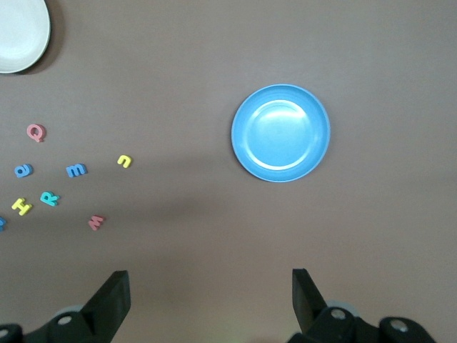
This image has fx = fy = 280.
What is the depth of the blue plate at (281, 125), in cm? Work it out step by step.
True size ~ 19.8 cm
Opposite edges: (231, 133), (330, 133)
Apparent size = 330 - 231 = 99 px
Distance = focal length * true size / apparent size = 280 * 19.8 / 99 = 56.0 cm
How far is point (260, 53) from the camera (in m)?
0.55
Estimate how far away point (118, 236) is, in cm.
63.1
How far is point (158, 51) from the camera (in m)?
0.55
